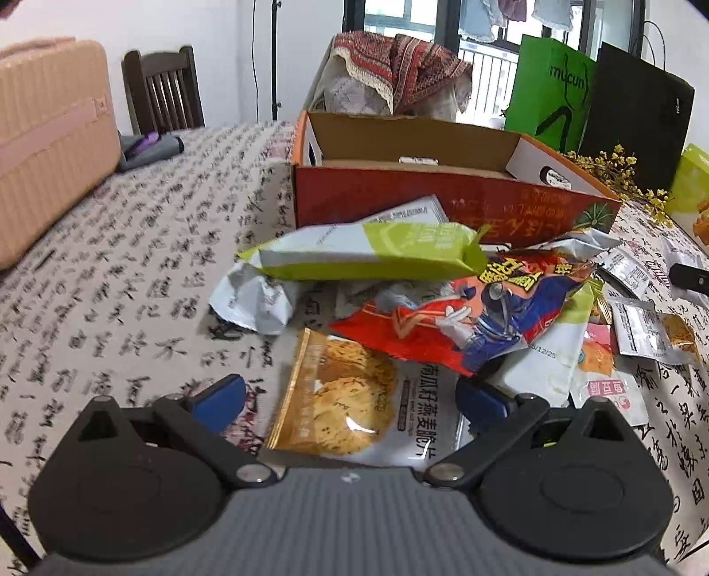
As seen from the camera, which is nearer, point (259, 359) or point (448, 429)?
point (448, 429)

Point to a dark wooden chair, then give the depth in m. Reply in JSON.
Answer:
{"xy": [164, 89], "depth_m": 0.713}

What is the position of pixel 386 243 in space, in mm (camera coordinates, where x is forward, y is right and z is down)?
(176, 19, -28)

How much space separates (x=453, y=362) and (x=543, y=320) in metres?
0.07

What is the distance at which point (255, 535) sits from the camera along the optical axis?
0.04m

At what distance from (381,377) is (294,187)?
146 mm

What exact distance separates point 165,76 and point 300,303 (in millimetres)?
968

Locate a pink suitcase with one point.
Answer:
[49, 142]

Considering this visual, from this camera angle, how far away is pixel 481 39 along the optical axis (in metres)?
1.82

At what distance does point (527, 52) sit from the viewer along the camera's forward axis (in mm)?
459

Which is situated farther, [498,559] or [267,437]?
[267,437]

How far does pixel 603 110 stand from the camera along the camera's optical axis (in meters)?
0.47

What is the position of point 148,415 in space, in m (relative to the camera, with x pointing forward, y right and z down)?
(0.079, -0.059, 0.035)

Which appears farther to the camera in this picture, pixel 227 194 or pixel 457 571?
pixel 227 194

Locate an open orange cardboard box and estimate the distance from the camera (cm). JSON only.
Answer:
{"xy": [443, 200], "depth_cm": 23.6}

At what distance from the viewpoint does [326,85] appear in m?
1.01

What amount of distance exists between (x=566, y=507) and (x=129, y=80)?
95.3 centimetres

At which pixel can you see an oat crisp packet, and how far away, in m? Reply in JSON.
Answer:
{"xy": [355, 399], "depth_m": 0.140}

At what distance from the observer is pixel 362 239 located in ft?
0.61

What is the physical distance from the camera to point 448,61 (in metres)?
0.94

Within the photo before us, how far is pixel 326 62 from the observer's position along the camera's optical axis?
1019mm
